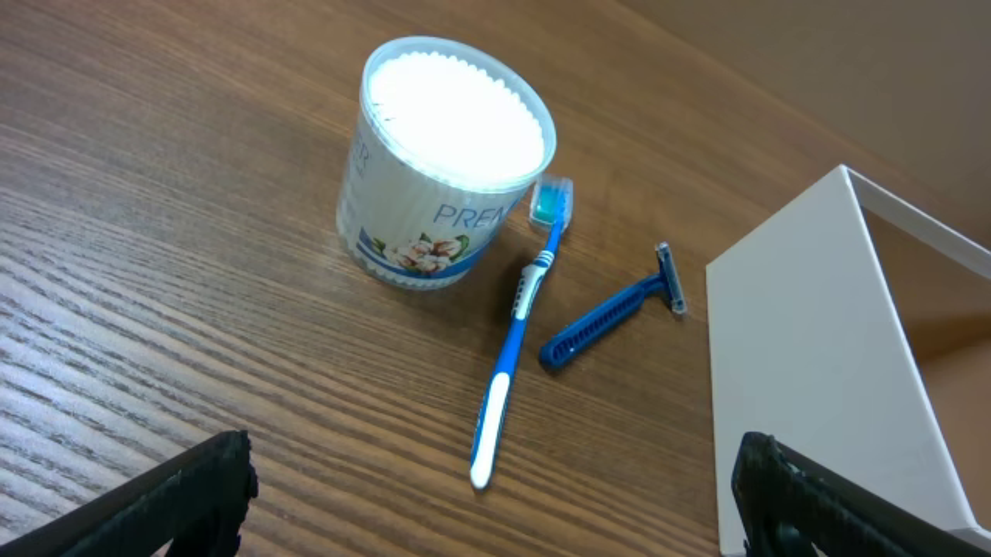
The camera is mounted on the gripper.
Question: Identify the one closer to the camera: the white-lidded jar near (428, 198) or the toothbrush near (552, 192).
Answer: Looks like the white-lidded jar.

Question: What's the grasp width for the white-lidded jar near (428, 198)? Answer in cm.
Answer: Roughly 7.0cm.

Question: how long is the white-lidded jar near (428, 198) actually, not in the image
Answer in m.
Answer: Best guess, 0.109m.

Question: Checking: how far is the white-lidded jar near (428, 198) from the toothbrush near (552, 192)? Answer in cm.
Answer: Estimated: 13.5cm.

